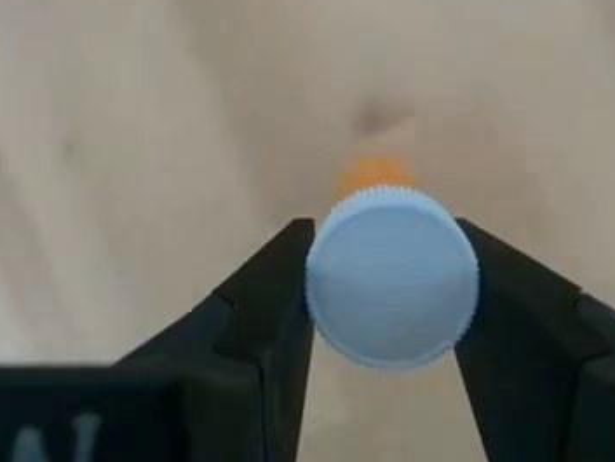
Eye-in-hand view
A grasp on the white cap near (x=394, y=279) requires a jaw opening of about 2.4 cm.
